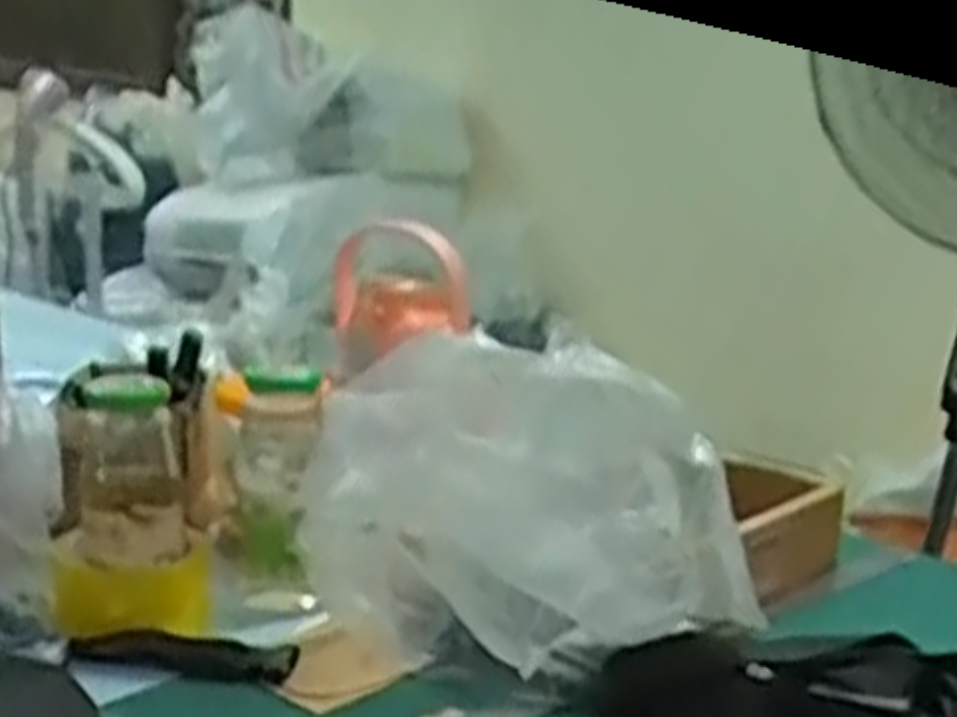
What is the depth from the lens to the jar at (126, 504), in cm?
94.4
